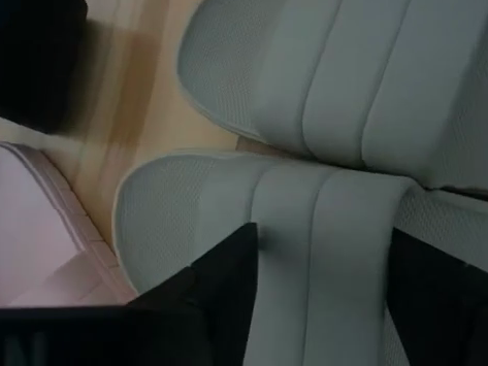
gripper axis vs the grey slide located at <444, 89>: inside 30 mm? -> No
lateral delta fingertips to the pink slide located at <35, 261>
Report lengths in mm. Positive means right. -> -191
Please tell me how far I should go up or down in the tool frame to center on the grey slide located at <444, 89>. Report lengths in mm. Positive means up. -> 48
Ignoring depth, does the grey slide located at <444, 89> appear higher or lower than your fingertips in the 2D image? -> Higher
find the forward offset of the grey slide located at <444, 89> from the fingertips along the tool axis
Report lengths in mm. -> 10
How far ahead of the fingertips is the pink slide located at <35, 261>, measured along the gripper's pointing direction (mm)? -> 107
